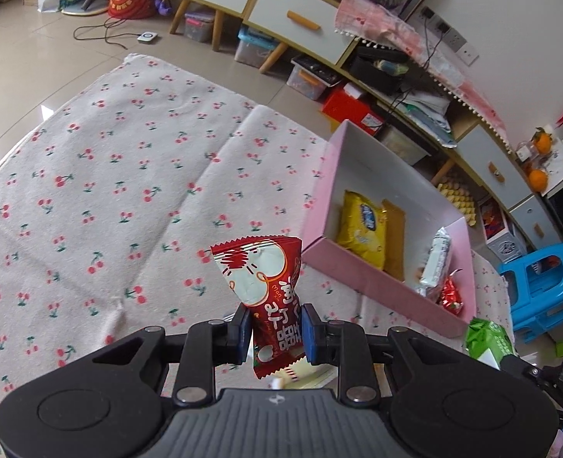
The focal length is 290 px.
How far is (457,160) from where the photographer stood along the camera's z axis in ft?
3.249

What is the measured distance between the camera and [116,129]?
0.807 ft

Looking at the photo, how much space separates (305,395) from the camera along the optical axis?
2.30 inches

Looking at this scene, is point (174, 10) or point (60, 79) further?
point (174, 10)

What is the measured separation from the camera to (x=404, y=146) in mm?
1070

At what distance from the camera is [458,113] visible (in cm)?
95.3

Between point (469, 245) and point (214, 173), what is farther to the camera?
point (469, 245)

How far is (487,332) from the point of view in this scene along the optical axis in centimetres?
20.7

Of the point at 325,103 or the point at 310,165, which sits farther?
the point at 325,103

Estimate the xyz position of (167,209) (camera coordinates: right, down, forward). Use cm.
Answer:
(-9.7, -1.7, 23.1)

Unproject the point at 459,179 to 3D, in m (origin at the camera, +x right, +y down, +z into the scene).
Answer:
(0.894, -0.260, 1.239)

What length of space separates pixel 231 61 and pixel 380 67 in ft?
1.830

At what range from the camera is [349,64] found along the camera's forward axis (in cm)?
87.7

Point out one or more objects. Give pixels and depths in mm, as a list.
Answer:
- silver wrapper (439, 265): 315 mm
- tan bar (394, 236): 322 mm
- cherry-print cloth (104, 197): 210 mm
- yellow packet (363, 228): 283 mm
- pink box (375, 280): 251 mm
- red snack packet (267, 286): 132 mm

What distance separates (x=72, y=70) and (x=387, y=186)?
99.5 cm

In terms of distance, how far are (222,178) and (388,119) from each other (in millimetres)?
919

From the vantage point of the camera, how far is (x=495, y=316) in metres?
0.385

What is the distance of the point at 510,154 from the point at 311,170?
1.052 meters
